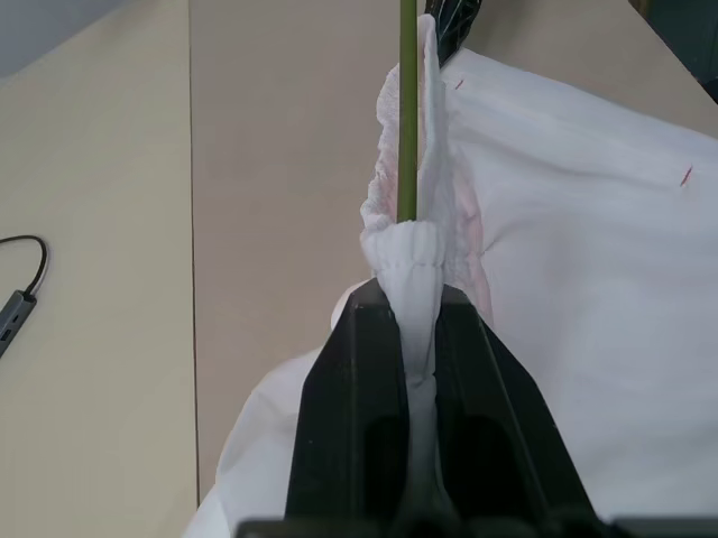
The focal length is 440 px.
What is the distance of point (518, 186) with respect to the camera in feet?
0.836

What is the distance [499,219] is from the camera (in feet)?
0.827

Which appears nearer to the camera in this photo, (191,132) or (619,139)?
(619,139)

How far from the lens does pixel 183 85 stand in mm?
491

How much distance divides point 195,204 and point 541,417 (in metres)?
0.384

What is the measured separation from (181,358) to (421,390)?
294 mm

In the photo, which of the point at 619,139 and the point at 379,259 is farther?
the point at 619,139

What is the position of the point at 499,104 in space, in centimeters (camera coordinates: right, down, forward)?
(8.8, -10.4, 27.4)

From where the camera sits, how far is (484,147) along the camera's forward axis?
0.263 m

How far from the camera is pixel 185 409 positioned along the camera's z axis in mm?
302

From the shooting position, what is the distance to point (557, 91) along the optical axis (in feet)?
0.894

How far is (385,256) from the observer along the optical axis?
0.077m

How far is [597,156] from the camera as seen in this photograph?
0.254 meters

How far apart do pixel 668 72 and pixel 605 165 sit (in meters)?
0.080

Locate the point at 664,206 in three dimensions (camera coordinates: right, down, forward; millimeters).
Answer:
(163, -34, 232)

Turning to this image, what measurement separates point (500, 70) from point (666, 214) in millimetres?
136

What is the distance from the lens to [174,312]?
0.349 meters

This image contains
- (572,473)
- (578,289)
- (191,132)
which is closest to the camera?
(572,473)

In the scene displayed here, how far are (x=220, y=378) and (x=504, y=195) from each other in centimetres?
21.7

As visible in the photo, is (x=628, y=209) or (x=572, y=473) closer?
(x=572, y=473)

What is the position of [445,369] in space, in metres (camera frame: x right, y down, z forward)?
(0.013, 0.015, 0.066)

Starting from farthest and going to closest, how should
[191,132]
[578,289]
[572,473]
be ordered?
1. [191,132]
2. [578,289]
3. [572,473]

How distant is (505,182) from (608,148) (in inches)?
2.46
